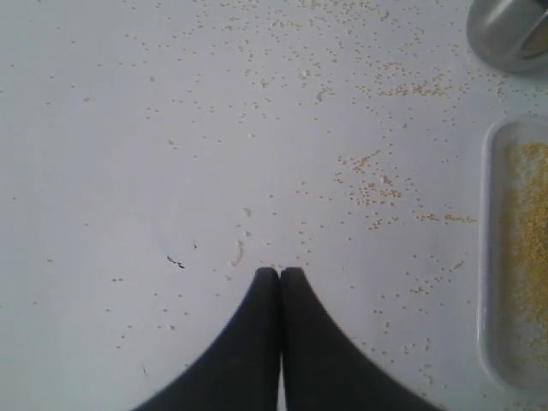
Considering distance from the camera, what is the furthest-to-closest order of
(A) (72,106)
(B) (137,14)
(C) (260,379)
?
(B) (137,14)
(A) (72,106)
(C) (260,379)

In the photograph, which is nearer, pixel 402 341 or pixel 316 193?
pixel 402 341

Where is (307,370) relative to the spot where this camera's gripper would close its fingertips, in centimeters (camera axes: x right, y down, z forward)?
(0.4, -0.2, -5.0)

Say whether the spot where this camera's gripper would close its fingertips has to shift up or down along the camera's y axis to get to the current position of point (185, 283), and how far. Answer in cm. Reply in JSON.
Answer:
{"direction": "down", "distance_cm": 3.5}

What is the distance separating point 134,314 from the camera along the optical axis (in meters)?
0.285

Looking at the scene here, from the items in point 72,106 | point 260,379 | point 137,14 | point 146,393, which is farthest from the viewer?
point 137,14

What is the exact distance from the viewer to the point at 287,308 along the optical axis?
9.2cm

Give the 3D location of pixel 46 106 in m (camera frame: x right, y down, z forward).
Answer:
(-0.175, -0.062, 0.330)

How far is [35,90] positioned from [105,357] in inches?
8.26

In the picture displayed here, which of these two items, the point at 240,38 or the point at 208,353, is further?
the point at 240,38

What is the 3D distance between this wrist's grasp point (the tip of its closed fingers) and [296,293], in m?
0.022

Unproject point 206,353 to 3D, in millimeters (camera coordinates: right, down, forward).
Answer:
(-12, 30, 76)

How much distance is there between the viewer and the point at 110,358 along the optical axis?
0.277 meters

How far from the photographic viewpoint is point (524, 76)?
336mm

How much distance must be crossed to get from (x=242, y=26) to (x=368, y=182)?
166 millimetres

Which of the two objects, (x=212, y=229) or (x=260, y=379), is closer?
(x=260, y=379)

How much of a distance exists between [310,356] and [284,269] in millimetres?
220

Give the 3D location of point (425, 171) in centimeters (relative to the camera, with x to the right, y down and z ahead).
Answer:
(11.3, -1.1, 31.5)

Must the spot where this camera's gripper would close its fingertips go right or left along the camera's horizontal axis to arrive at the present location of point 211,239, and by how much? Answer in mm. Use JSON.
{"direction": "left", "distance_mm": 45}

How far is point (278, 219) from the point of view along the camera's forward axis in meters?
0.304

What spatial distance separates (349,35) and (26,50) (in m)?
0.262

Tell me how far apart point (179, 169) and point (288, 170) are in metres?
0.082

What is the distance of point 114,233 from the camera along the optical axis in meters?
0.300

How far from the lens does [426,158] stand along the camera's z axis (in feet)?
1.042

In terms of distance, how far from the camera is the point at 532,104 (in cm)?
32.9

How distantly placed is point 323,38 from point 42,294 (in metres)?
0.284

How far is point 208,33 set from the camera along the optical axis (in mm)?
350
